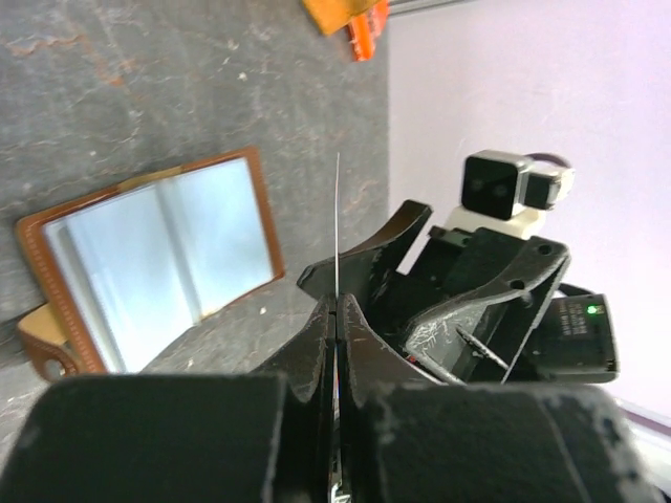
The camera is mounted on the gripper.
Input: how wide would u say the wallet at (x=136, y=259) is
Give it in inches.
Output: Approx. 3.9 inches.
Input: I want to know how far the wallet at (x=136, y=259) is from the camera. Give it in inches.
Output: Approx. 8.9 inches.
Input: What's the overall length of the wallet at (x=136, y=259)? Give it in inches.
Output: Approx. 6.0 inches.
